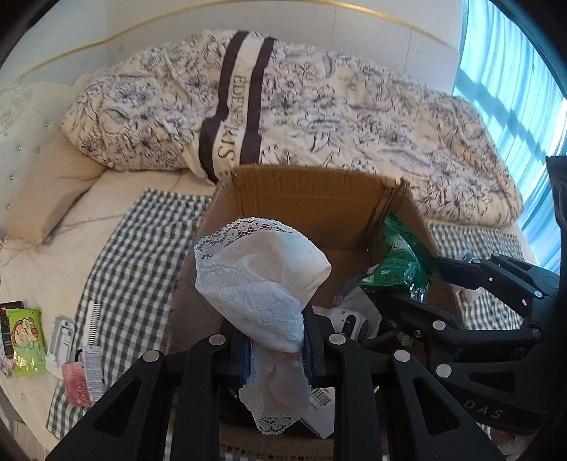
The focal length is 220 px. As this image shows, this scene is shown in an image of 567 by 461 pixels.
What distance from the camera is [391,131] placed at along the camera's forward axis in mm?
445

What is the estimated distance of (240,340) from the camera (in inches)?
3.14

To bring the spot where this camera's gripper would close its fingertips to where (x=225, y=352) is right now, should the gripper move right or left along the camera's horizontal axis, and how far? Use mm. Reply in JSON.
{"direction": "left", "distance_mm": 19}

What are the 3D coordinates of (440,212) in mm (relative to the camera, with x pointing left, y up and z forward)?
(-369, 68, 381)

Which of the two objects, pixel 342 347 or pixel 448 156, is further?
pixel 448 156

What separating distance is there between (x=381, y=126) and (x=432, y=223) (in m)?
0.275

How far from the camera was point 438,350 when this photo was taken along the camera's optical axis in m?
0.068

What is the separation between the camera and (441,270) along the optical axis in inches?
5.11

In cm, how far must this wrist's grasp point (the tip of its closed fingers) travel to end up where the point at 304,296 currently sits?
4.6

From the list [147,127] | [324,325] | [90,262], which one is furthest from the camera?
[147,127]

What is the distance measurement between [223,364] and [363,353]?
5.2 centimetres

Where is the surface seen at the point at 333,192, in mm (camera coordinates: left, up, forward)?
(-73, 63, 259)

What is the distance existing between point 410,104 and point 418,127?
0.087 meters

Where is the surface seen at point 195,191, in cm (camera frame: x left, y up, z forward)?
(17.0, 11.0, 43.5)

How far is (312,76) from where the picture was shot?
1.604 feet

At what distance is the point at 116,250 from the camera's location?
31.7cm

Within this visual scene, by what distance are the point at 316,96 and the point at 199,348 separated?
644 mm

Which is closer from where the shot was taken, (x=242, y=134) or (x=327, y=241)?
(x=327, y=241)

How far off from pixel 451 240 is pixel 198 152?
560 millimetres

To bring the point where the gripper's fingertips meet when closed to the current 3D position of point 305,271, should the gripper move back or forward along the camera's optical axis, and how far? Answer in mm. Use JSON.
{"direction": "back", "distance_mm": 44}

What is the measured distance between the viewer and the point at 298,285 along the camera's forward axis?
0.283ft

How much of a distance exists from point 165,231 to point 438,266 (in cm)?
39.0

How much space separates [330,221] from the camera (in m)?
0.296

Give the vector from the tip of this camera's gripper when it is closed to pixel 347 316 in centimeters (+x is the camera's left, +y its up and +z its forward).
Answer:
(-7.6, -4.1, 7.9)

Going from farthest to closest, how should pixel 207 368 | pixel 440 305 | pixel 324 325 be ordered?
pixel 440 305
pixel 324 325
pixel 207 368

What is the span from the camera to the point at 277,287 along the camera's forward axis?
0.271ft

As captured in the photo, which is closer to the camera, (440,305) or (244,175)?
(440,305)
